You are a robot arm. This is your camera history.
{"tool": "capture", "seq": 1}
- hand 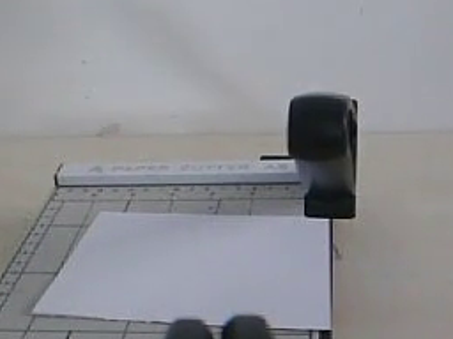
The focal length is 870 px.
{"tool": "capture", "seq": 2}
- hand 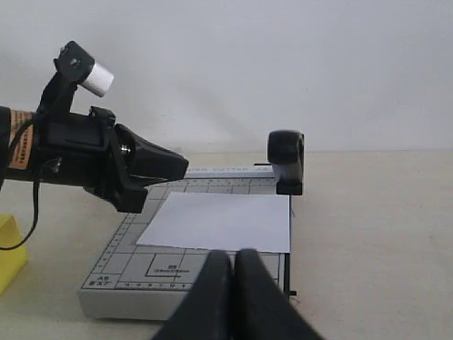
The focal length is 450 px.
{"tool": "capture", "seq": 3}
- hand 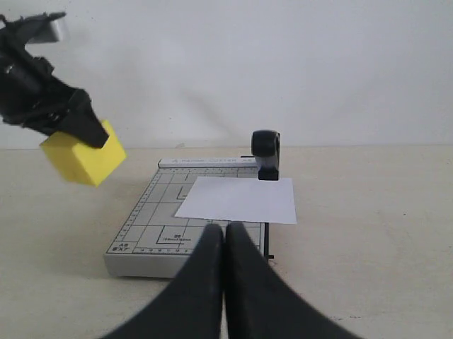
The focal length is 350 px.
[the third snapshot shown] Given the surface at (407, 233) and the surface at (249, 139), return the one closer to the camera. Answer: Should be the surface at (407, 233).
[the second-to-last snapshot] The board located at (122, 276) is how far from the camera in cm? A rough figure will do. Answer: Close to 40cm.
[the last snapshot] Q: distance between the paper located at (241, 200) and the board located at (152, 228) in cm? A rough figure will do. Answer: Best guess: 12cm.
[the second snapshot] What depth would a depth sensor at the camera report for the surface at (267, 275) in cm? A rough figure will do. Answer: 10cm, roughly.
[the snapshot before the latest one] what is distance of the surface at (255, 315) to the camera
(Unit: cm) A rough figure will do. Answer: I'd say 8cm.
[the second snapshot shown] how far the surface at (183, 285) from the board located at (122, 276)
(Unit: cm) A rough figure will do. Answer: Roughly 6cm.
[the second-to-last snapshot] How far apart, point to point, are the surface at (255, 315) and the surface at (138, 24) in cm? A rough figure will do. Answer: About 62cm, straight-line.
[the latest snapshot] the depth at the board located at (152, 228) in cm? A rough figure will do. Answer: Its depth is about 42cm.
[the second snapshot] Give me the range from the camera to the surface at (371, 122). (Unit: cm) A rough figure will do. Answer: 65cm.
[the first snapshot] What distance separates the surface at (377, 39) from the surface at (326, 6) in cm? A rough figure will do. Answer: Somewhere around 5cm.
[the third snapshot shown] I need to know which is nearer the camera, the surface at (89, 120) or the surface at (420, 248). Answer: The surface at (89, 120), by the look of it.
